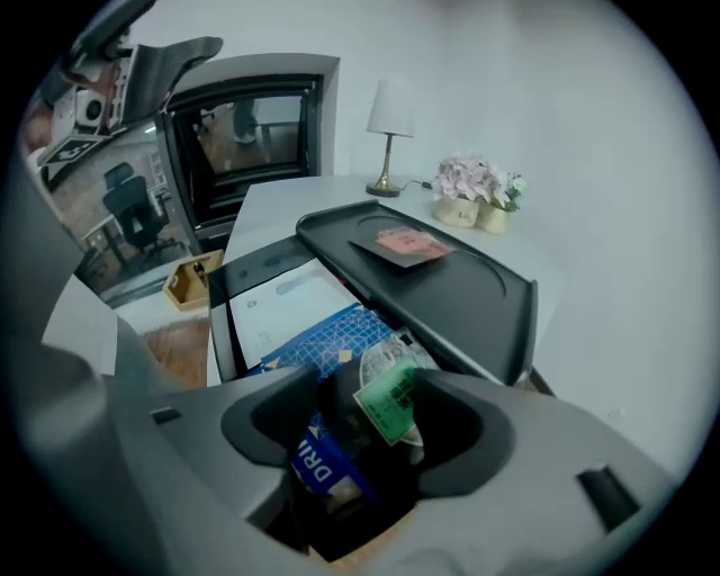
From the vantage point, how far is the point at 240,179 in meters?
1.143

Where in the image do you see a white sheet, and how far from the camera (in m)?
(287, 309), 0.164 m

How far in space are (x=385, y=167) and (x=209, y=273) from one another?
1.926ft

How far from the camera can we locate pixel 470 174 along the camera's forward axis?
0.937ft

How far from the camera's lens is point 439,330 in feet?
0.323

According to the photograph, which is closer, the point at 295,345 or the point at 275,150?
the point at 295,345

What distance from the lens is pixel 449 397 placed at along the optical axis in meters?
0.067

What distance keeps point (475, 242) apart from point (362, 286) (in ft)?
1.216

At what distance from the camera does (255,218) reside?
35.9cm

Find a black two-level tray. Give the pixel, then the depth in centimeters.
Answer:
(495, 326), 10.2 centimeters

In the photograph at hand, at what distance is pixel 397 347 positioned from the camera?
119mm

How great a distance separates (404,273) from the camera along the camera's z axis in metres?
0.136

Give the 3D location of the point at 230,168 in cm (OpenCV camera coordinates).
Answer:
(-114.1, -100.6, 105.8)

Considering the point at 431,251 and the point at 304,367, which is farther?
the point at 431,251

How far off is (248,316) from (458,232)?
0.460 metres

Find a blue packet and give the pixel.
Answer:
[315, 467]

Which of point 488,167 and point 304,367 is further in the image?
point 488,167

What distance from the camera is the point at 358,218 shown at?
210 mm

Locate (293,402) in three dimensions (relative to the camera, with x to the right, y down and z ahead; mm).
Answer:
(-39, 65, 79)

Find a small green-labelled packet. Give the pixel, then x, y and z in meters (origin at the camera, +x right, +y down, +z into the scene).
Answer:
(392, 407), at (0.018, 0.075, 0.089)

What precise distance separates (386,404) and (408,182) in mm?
922
